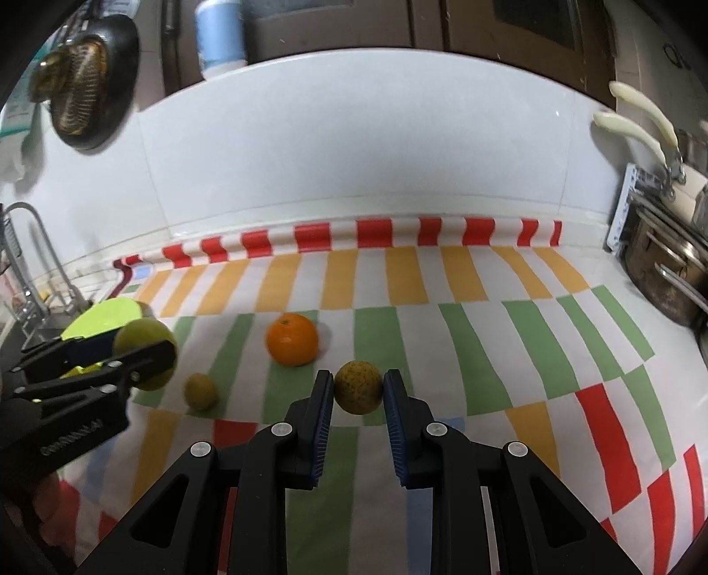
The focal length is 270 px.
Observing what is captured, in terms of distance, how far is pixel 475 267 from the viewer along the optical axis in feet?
0.953

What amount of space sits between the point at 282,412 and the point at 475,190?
32.6 centimetres

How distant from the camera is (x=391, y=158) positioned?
28.3 cm

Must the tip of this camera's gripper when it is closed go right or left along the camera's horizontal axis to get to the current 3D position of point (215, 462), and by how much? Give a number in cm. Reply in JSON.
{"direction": "left", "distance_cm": 4.0}

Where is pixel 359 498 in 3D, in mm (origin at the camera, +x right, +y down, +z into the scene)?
(1, 111, 127)

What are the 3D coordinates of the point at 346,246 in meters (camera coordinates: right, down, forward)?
(-0.015, -0.072, 0.333)

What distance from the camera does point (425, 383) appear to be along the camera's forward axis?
0.611 ft

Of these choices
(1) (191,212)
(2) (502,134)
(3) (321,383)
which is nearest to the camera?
(3) (321,383)

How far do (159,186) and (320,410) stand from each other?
1.265 feet

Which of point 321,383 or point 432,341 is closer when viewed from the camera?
point 321,383

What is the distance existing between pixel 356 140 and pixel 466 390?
0.274 m

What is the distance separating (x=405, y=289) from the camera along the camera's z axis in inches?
10.60

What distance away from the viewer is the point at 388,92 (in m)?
0.230

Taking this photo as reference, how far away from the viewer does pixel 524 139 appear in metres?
0.252

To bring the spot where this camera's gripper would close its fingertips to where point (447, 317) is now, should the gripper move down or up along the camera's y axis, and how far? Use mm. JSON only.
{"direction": "up", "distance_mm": 25}

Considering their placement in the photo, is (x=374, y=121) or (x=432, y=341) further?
(x=374, y=121)

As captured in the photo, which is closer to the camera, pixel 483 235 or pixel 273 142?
pixel 273 142

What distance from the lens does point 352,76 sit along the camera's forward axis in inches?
8.53

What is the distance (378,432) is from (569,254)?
0.358 metres

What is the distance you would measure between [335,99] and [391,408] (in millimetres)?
300

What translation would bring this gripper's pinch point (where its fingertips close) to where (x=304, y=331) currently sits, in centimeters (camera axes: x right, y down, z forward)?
(-4.0, -1.7, 6.5)

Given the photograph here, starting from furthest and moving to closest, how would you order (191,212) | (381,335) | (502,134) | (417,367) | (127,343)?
(191,212), (502,134), (381,335), (417,367), (127,343)

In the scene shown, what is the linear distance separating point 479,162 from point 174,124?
1.271 ft

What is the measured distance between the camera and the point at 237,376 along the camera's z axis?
198mm

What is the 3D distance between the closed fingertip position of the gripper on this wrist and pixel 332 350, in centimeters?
8.9

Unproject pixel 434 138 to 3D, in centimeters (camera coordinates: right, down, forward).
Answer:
(8.8, -19.1, 26.4)

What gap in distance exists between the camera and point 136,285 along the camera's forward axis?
326 millimetres
